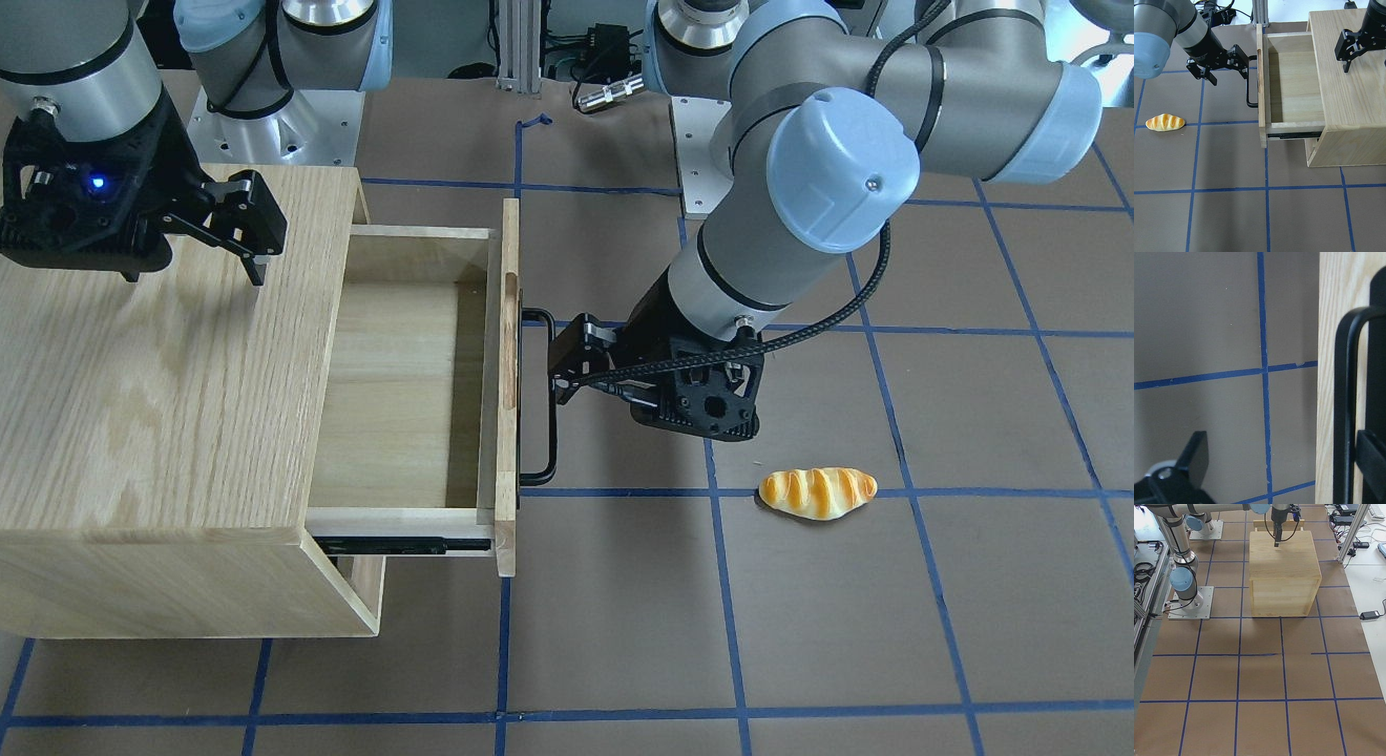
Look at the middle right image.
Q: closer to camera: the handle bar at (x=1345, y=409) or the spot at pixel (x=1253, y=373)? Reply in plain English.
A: Should be the handle bar at (x=1345, y=409).
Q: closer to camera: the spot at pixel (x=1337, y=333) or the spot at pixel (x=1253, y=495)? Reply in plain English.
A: Should be the spot at pixel (x=1337, y=333).
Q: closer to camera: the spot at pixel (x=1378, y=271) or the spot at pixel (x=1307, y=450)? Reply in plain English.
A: Should be the spot at pixel (x=1378, y=271).
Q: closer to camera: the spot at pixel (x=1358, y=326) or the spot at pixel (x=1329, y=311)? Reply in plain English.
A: Should be the spot at pixel (x=1358, y=326).
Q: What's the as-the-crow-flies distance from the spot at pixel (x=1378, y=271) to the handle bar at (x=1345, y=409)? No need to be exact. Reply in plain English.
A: approx 11 centimeters
